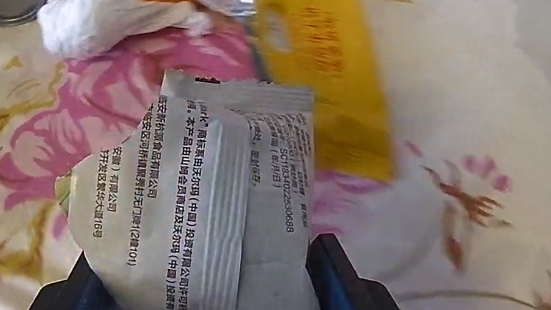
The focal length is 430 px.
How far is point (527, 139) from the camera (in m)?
0.169
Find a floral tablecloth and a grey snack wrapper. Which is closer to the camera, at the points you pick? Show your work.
Floral tablecloth: pixel (524, 134), depth: about 17.0 cm
Grey snack wrapper: pixel (212, 231), depth: about 9.6 cm
Depths: 9.6 < 17.0
Closer: grey snack wrapper
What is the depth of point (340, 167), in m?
0.165
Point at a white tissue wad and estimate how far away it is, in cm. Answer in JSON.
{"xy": [108, 16], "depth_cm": 16.9}
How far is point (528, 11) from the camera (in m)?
0.198
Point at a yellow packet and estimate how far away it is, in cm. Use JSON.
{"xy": [323, 57], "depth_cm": 17.8}
